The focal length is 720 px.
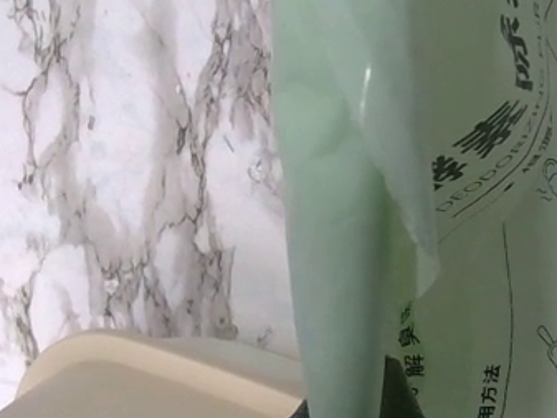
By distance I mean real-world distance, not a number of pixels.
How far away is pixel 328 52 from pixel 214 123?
0.962ft

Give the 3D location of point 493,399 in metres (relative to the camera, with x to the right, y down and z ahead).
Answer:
(0.048, 0.043, 0.153)

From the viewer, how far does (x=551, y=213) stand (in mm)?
160

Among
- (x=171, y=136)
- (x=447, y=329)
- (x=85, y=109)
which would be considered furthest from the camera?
(x=85, y=109)

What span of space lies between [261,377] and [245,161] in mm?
126

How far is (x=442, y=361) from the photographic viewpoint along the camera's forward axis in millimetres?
147

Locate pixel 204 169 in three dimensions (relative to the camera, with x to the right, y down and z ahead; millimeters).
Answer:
(-36, -19, 381)

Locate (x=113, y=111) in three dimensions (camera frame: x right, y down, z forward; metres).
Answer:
(-0.085, -0.051, 0.408)

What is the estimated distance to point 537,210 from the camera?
158 millimetres

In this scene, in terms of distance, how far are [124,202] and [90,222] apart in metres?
0.03

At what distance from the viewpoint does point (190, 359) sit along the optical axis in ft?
0.96

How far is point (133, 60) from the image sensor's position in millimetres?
396

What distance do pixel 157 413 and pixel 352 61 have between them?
21.9 centimetres

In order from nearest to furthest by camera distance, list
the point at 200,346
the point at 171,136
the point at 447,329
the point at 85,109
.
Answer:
the point at 447,329
the point at 200,346
the point at 171,136
the point at 85,109

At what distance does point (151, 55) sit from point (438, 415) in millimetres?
288

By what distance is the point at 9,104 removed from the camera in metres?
0.45

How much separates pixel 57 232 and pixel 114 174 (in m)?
0.06

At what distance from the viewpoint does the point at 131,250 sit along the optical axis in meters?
0.41

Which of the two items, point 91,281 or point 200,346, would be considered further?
point 91,281

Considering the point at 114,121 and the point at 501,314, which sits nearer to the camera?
the point at 501,314

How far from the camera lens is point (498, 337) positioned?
0.15 meters

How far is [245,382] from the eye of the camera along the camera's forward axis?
0.28 m

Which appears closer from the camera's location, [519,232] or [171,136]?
[519,232]
